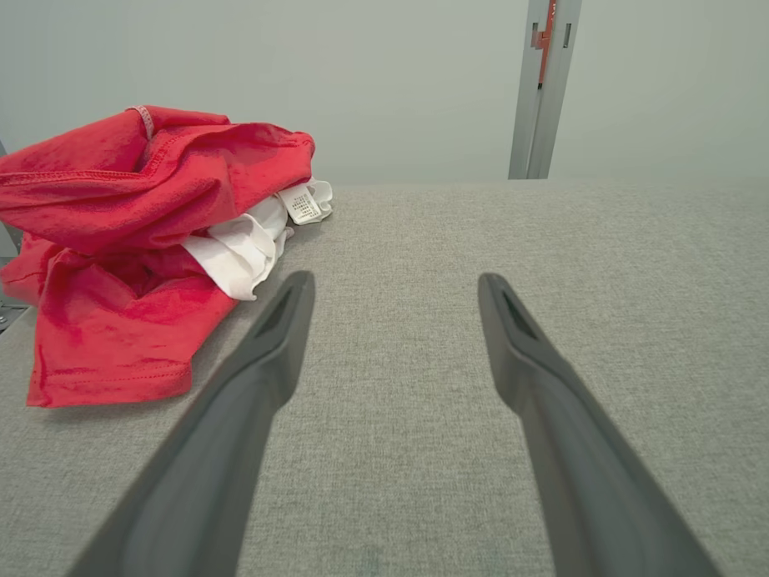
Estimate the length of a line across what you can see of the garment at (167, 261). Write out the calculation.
Real span ~ 15.3 cm
Edges: (121, 113), (195, 351)
Apparent span = sqrt((195 - 121)**2 + (351 - 113)**2) = 249 px
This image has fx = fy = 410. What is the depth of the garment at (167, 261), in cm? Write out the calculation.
Depth = focal length * real span / apparent span = 410 * 15.3 / 249 = 25.2 cm
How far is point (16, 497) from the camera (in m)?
0.187
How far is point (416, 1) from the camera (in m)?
0.617
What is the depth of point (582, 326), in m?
0.249
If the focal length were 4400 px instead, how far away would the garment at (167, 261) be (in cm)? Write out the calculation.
Depth = focal length * real span / apparent span = 4400 * 15.3 / 249 = 270.4 cm
